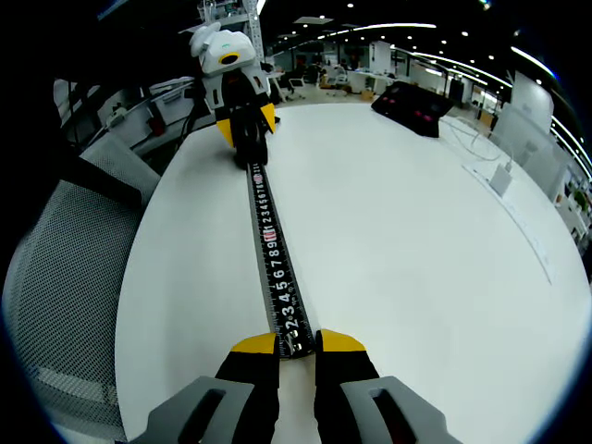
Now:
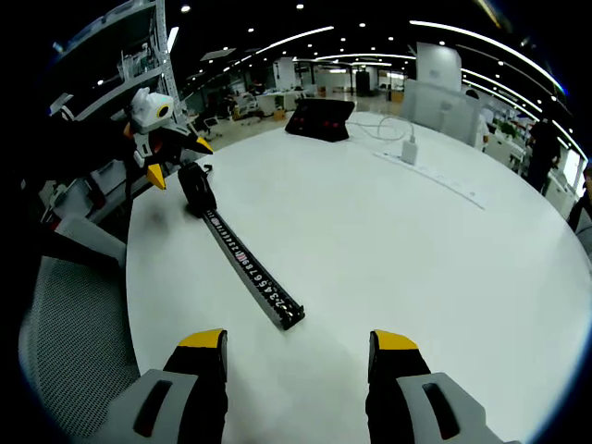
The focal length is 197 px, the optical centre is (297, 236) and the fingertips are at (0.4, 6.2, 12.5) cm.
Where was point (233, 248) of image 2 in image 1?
[264, 219]
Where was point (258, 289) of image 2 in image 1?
[272, 289]
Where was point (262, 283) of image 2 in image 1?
[280, 284]
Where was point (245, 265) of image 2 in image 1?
[270, 248]
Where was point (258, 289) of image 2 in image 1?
[271, 290]
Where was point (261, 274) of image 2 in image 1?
[284, 270]
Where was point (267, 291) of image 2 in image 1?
[282, 300]
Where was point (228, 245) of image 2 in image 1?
[260, 214]
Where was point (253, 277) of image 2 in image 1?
[273, 272]
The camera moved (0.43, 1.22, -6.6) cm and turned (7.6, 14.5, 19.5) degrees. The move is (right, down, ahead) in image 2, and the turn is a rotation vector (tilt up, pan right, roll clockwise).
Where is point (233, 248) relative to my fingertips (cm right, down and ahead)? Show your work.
Same point in image 1: (264, 219)
Lens distortion: too large to triangulate
Depth ≈ 23.9 cm
Right of the camera ≈ -8.1 cm
Down from the camera ≈ 1.5 cm
Offset = (right, down, depth) − fingertips = (-8.1, 1.5, 23.9) − (0.4, 6.2, 12.5) = (-8.5, -4.7, 11.4) cm
Between the fingers? no
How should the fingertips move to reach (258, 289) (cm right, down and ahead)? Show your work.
Same point in image 1: (272, 289)
Lens distortion: small
Without the rotation = (272, 289) rotated by (-7.6, -14.5, -19.5) degrees = (243, 337)
Disparity in y = 337 − 289 = 48 px
Pixels from centre = 337 − 236 = 101 px
Depth = (focal length × move down − pixels from centre × move ahead) / disparity = (197 × 1.22 − 101 × (-6.6)) / 48 = (240.34 − (-666.6)) / 48 = 906.94 / 48 = 18.9 cm
Right of the camera ≈ -3.9 cm
Down from the camera ≈ 5.2 cm
Offset = (right, down, depth) − fingertips = (-3.9, 5.2, 18.9) − (0.4, 6.2, 12.5) = (-4.3, -1.0, 6.4) cm
Between the fingers? no
